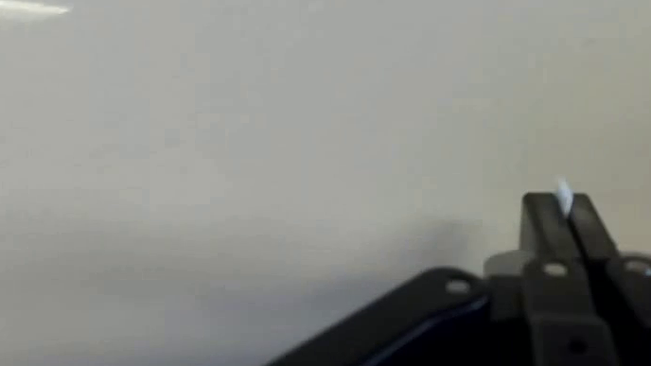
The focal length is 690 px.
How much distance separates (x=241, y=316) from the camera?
0.700ft

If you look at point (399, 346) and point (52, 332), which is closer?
point (399, 346)

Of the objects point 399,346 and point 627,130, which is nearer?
point 399,346

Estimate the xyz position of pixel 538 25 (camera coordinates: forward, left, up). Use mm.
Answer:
(185, -59, 44)

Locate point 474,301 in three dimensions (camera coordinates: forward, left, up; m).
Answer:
(0.116, -0.025, -0.020)

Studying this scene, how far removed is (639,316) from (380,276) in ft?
0.36

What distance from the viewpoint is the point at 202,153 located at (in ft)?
0.64

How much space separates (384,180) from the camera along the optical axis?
0.656 feet

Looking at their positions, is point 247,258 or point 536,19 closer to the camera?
point 536,19

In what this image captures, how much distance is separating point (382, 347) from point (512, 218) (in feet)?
0.37

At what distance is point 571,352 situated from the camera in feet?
0.30

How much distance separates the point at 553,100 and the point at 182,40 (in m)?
0.10

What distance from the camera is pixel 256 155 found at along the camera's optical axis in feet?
0.64

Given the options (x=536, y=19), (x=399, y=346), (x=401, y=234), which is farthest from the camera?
(x=401, y=234)

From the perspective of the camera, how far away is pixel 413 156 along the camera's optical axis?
198 mm

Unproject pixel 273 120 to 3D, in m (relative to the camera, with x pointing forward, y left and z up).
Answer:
(0.193, 0.014, 0.017)

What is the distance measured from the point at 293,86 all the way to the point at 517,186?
7.2 cm

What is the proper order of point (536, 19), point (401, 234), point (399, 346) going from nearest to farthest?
point (399, 346), point (536, 19), point (401, 234)

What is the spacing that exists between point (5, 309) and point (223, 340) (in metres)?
0.06

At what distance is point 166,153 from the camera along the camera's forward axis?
0.641ft

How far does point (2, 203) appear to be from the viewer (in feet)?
0.65

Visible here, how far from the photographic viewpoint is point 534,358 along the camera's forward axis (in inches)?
3.65
